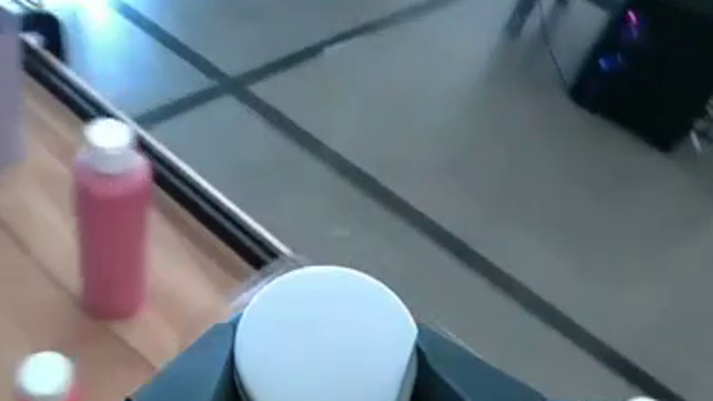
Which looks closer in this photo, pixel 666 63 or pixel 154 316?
pixel 154 316

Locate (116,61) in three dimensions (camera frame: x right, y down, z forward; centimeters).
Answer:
(-86.1, -49.9, 216.5)

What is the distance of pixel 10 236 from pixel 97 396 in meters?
0.171

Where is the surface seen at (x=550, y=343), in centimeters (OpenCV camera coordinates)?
(51.8, 39.0, 173.3)

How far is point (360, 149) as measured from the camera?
2.143 meters

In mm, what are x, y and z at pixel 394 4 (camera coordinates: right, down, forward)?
(162, -902, 2994)

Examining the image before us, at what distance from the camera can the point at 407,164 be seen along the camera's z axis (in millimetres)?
2149

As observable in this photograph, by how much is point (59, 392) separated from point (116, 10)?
2400 millimetres

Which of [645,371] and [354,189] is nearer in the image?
[645,371]

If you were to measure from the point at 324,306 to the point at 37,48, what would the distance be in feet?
2.223

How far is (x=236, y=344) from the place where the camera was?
0.293ft

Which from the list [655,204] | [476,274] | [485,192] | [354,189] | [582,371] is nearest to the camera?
[582,371]

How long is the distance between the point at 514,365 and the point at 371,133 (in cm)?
95.1

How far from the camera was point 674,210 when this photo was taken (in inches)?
92.36

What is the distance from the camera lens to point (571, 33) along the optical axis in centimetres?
314.6

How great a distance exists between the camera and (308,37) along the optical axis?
2602 millimetres

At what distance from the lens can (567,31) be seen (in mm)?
3152

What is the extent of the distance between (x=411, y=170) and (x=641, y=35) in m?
1.032

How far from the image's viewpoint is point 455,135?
2340 mm

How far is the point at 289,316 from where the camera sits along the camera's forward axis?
0.094 metres

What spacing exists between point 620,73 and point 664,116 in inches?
9.16

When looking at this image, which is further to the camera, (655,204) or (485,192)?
(655,204)

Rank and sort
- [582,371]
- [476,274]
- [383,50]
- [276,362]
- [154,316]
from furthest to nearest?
[383,50], [476,274], [582,371], [154,316], [276,362]
